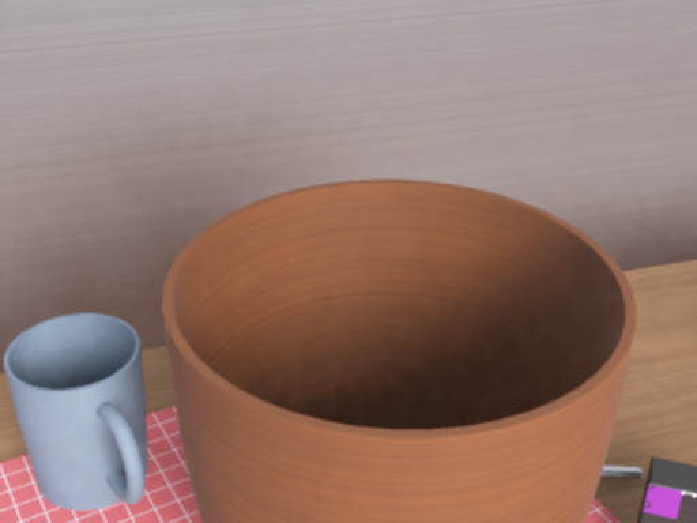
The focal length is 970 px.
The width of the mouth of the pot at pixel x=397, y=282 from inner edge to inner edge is 20.7cm.
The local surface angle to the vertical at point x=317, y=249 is 1 deg.
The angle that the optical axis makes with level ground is 31 deg.
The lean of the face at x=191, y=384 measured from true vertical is 0 deg.
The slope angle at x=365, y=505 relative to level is 89 deg.
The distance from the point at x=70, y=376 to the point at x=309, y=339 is 15.0cm.
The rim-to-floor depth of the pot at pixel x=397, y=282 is 17.0cm.
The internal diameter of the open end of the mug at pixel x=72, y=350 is 7.0cm.
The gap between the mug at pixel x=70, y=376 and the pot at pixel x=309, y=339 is 3.0cm.
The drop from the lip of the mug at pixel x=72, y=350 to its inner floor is 8.9cm.
